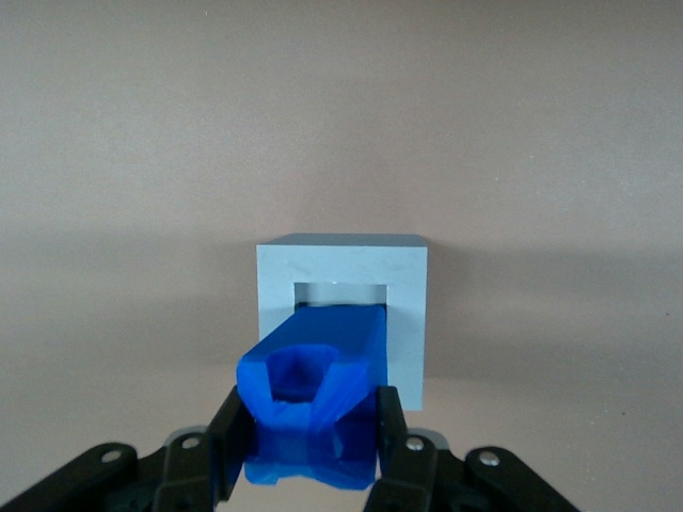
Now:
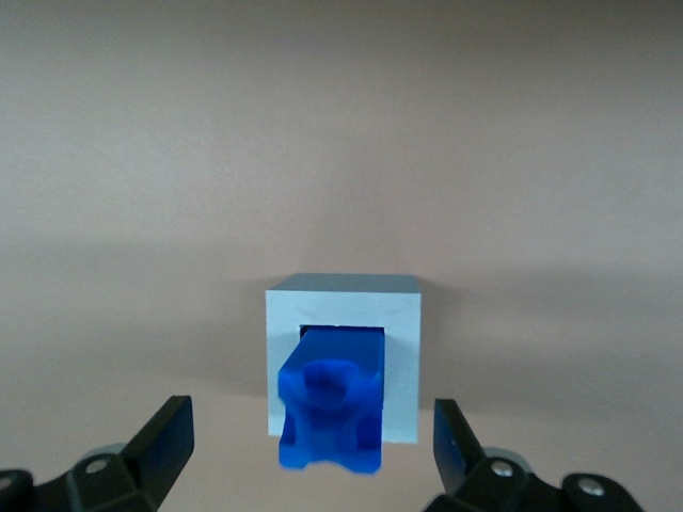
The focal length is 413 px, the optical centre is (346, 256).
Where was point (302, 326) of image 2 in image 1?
[296, 288]
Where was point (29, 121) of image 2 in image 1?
out of view
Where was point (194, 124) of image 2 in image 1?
[174, 71]
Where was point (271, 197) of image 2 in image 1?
[261, 151]
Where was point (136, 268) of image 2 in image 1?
[118, 232]
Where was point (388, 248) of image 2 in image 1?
[390, 203]
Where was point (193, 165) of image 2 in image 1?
[175, 118]
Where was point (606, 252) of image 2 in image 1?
[626, 202]
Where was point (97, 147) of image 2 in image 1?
[69, 100]
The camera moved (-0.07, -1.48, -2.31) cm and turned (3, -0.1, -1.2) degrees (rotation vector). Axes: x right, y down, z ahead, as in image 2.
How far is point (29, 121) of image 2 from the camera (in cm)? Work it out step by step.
In image 1: out of view, so can't triangulate
Estimated depth ≈ 32.8 cm
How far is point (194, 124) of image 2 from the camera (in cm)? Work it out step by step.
In image 1: (174, 71)
Lens distortion: small
Without the rotation = (174, 71) rotated by (-3, 0.1, 1.2) degrees = (182, 93)
Parallax in y = 93 - 124 = -31 px
Pixels from centre = 93 - 256 = -163 px
Depth = (focal length × move down - pixels from centre × move ahead) / parallax = (413 × (-1.48) - (-163) × (-2.31)) / (-31) = (-611.24 - 376.53) / (-31) = -987.77 / (-31) = 31.9 cm
